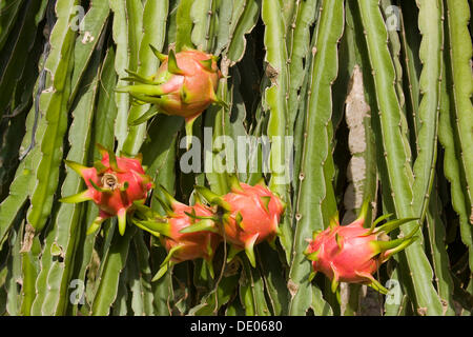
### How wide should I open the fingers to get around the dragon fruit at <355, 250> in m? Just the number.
0.11

